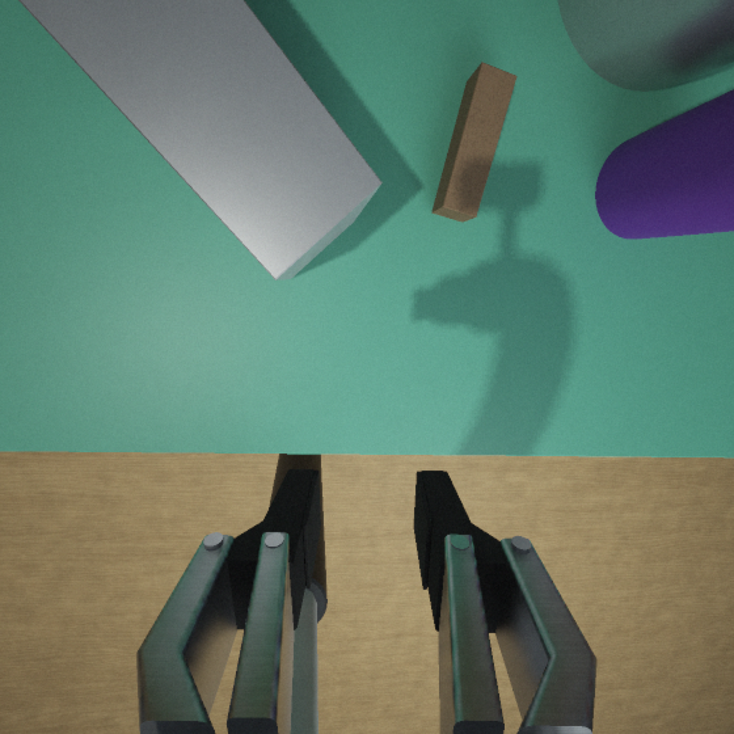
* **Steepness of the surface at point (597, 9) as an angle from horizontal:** 85 degrees
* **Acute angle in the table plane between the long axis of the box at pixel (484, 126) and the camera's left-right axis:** 76 degrees
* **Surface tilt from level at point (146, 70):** 0 degrees
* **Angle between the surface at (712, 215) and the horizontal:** 89 degrees
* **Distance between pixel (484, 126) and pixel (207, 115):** 0.250 m
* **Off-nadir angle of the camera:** 16 degrees
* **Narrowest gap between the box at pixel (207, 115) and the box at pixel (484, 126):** 0.080 m
